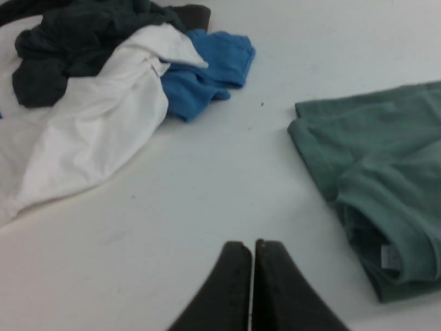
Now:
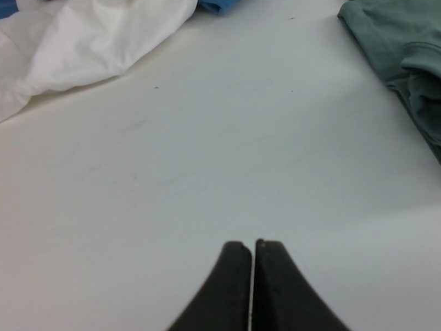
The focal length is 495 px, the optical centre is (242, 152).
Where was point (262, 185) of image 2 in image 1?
hidden
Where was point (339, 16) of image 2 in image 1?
[288, 131]
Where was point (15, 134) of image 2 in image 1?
[6, 246]
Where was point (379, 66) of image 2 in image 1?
[322, 185]
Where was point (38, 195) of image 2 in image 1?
[33, 310]
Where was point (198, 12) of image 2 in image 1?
[167, 119]
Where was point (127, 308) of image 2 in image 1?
out of view
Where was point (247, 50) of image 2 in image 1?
[212, 161]
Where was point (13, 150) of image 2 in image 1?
[6, 263]
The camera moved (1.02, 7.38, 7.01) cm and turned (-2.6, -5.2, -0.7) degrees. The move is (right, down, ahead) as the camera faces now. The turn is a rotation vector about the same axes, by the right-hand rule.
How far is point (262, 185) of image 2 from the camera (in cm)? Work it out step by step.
Match in image 1: hidden, so can't triangulate
Depth by eye: about 30.4 cm
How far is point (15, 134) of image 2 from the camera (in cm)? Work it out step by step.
Match in image 1: (6, 246)
Lens distortion: small
Without the rotation = (6, 246) rotated by (2.6, 5.2, 0.7) degrees = (60, 217)
Disparity in y = 217 - 134 = 83 px
Pixels from centre = 217 - 152 = 65 px
Depth = (focal length * move down - pixels from centre * move ahead) / disparity = (495 * 7.38 - 65 * 7.01) / 83 = (3653.1 - 455.65) / 83 = 3197.45 / 83 = 38.5 cm
